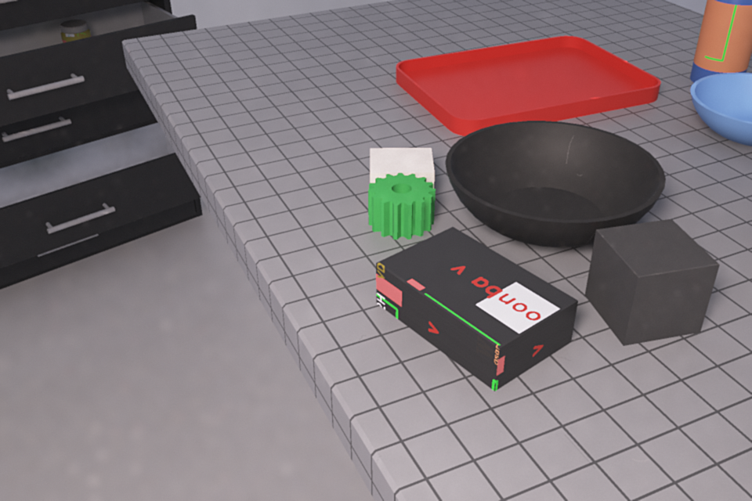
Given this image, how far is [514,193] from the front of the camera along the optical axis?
509 millimetres

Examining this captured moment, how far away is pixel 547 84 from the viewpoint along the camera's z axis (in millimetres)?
662

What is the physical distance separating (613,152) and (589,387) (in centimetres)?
19.2

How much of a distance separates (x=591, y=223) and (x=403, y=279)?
0.107m

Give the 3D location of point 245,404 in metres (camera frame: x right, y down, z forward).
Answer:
(-0.260, 0.306, 1.584)

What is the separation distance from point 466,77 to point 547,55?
0.305ft

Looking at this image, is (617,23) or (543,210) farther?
(617,23)

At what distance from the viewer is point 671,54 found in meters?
0.727

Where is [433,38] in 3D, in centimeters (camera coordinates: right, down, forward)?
(5.5, -20.4, 76.6)

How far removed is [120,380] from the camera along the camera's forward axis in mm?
1644

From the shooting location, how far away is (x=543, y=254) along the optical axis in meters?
0.459

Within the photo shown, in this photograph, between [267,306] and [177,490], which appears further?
[177,490]

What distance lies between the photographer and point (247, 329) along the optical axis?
1778mm

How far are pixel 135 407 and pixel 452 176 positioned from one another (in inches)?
50.56

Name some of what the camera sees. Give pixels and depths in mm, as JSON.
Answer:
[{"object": "gear", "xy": [401, 206], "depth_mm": 464}, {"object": "box", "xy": [475, 305], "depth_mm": 375}]

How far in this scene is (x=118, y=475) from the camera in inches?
56.58

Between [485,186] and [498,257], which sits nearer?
[498,257]

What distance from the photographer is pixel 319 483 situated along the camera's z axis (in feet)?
4.656
